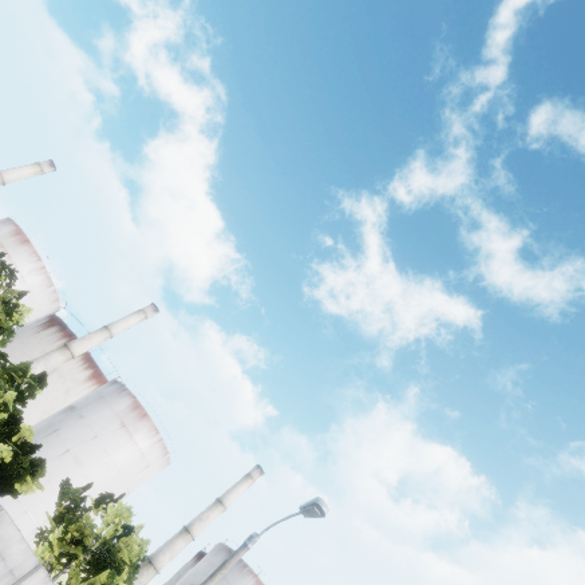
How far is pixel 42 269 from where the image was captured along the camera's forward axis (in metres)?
51.9

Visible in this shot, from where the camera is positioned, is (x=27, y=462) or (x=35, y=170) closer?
(x=27, y=462)

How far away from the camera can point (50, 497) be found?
41885 mm

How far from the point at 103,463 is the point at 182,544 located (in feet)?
41.7

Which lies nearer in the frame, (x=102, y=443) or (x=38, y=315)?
(x=102, y=443)

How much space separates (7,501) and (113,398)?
1368 centimetres

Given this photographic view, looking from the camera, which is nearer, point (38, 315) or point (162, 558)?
point (162, 558)

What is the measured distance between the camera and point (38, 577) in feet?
55.6

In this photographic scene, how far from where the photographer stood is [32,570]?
55.5 ft

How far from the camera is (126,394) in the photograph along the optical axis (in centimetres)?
4998

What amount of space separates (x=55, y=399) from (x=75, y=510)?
66192mm

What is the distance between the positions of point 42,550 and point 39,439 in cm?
2962

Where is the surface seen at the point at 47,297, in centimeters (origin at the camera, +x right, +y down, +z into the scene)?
(-3068, 98, 5326)

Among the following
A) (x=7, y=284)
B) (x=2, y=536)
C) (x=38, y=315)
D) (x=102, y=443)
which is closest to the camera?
(x=2, y=536)

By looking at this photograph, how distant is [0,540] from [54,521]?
649 centimetres

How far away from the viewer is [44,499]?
41.6 m

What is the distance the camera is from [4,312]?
80.5ft

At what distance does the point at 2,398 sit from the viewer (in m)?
25.3

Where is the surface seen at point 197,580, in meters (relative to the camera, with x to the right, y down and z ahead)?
(-11.31, 33.49, 47.36)

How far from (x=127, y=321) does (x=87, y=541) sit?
36.3 metres

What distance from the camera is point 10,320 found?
24653 mm

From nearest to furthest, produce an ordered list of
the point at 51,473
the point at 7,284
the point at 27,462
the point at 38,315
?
1. the point at 27,462
2. the point at 7,284
3. the point at 51,473
4. the point at 38,315

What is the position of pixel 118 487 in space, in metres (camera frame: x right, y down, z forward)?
(-19.76, 22.08, 46.54)
